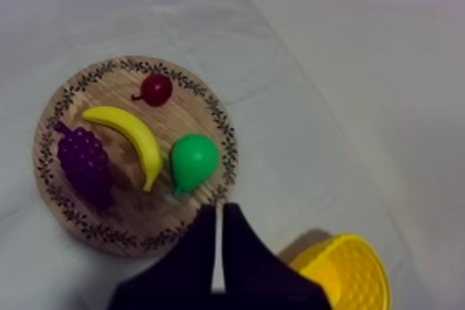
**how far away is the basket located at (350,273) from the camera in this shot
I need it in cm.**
The basket located at (350,273) sits about 49.0 cm away.

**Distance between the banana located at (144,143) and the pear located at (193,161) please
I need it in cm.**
About 7.3 cm.

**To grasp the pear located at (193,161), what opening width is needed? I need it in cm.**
6.5 cm

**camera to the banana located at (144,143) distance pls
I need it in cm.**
Approximately 42.8 cm.

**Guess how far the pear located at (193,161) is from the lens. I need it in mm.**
It's roughly 422 mm from the lens.

